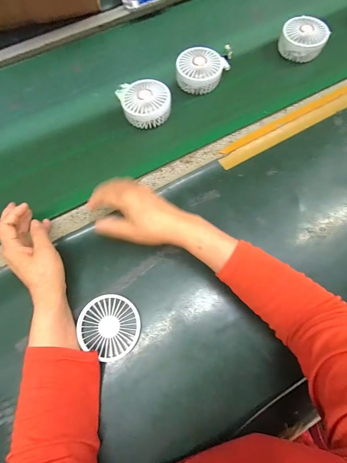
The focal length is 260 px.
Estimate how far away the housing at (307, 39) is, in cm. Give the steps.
Edges: (278, 39), (329, 38)
True span ≈ 10.4 cm
Span in the image = √((329 − 278)² + (39 − 38)²) = 51 px
Distance from the camera = focal length × true span / span in the image = 260 × 10.4 / 51 = 53.0 cm
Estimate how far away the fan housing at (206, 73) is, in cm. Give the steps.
Edges: (175, 68), (230, 68)
True span ≈ 10.9 cm
Span in the image = 230 − 175 = 55 px
Distance from the camera = focal length × true span / span in the image = 260 × 10.9 / 55 = 51.5 cm
